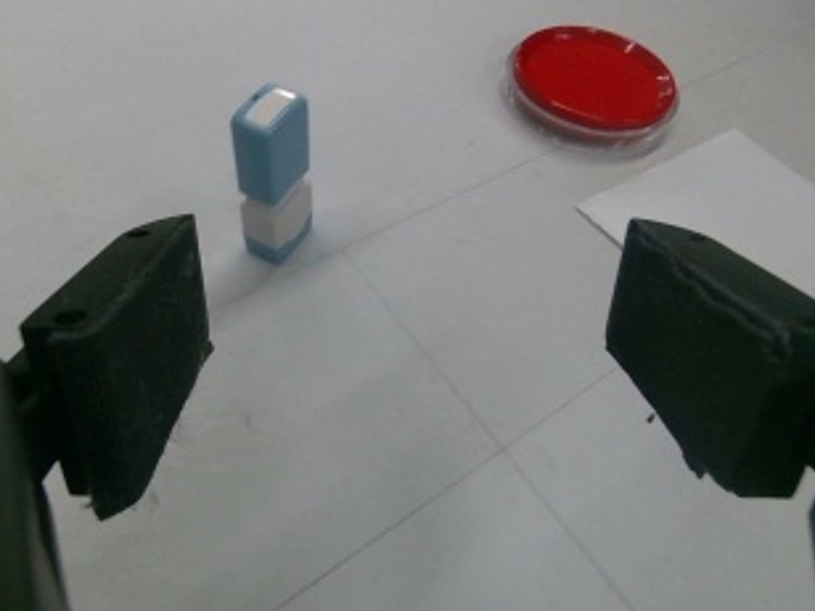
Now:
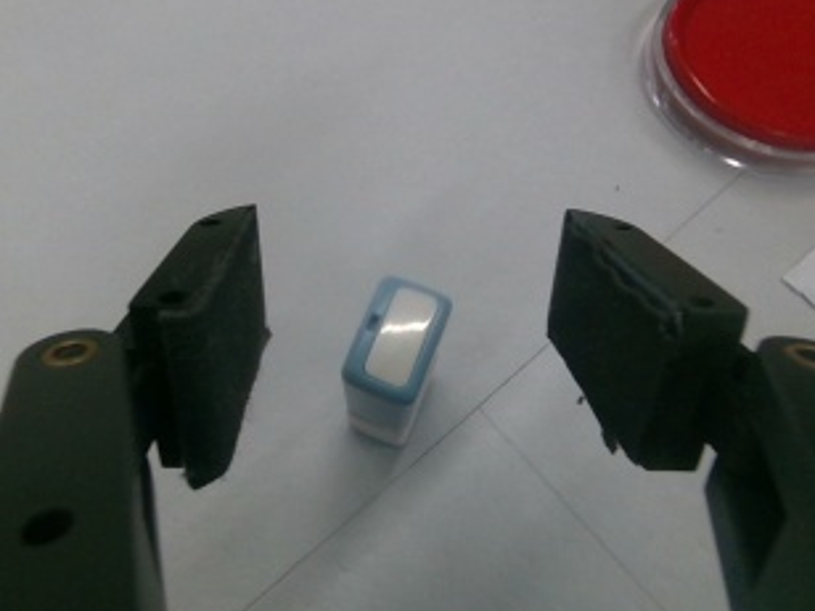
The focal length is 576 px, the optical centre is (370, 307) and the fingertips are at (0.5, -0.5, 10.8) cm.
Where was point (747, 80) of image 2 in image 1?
[568, 89]
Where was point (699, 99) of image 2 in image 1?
[537, 98]
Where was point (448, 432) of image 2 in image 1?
[316, 261]
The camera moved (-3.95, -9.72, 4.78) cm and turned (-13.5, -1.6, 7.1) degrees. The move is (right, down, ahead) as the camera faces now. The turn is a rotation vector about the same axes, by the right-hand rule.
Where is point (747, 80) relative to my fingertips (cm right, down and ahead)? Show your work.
In image 1: (568, 89)
Lens distortion: small
Without the rotation = (568, 89) rotated by (13.5, 1.6, -7.1) degrees = (573, -117)
Shift in y = -117 − 80 = -197 px
Pixels from centre = -117 − 307 = -424 px
Depth = (focal length × move down − pixels from centre × move ahead) / shift = (576 × (-9.72) − (-424) × 4.78) / (-197) = (-5598.72 − (-2026.72)) / (-197) = -3572 / (-197) = 18.1 cm
Right of the camera ≈ 12.0 cm
Down from the camera ≈ -7.2 cm
Offset = (right, down, depth) − fingertips = (12.0, -7.2, 18.1) − (0.5, -0.5, 10.8) = (11.5, -6.7, 7.3) cm
Between the fingers? no
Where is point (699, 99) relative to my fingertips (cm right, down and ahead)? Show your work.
In image 1: (537, 98)
Lens distortion: small
Without the rotation = (537, 98) rotated by (13.5, 1.6, -7.1) degrees = (538, -100)
Shift in y = -100 − 99 = -199 px
Pixels from centre = -100 − 307 = -407 px
Depth = (focal length × move down − pixels from centre × move ahead) / shift = (576 × (-9.72) − (-407) × 4.78) / (-199) = (-5598.72 − (-1945.46)) / (-199) = -3653.26 / (-199) = 18.4 cm
Right of the camera ≈ 10.7 cm
Down from the camera ≈ -6.7 cm
Offset = (right, down, depth) − fingertips = (10.7, -6.7, 18.4) − (0.5, -0.5, 10.8) = (10.2, -6.2, 7.6) cm
Between the fingers? no
